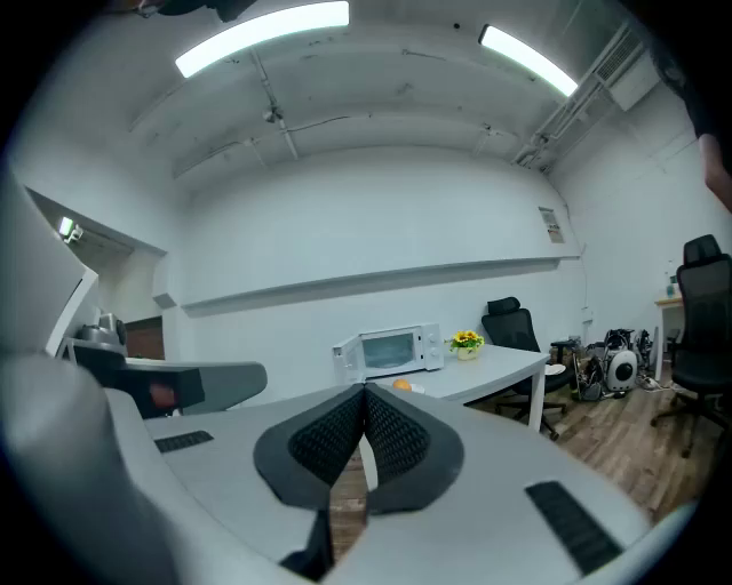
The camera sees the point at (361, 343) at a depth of 90.5 centimetres.
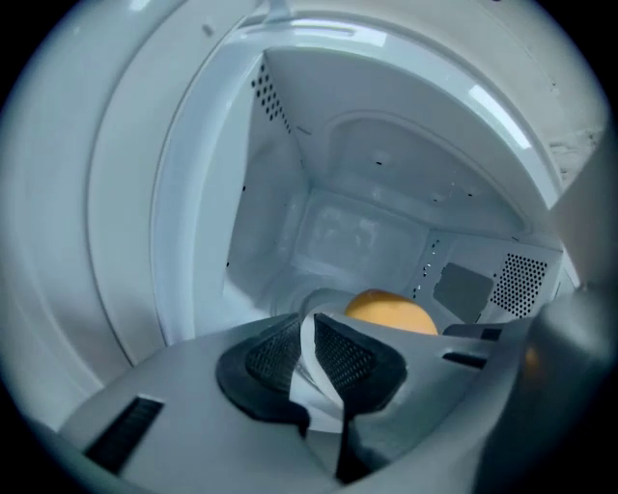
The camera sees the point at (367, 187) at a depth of 22.0 centimetres.
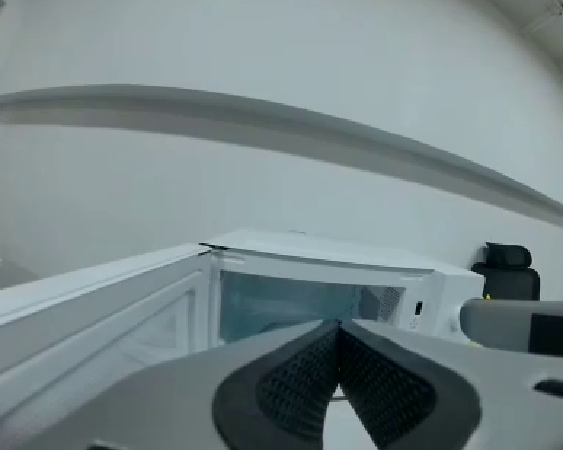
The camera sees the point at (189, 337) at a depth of 25.3 centimetres.
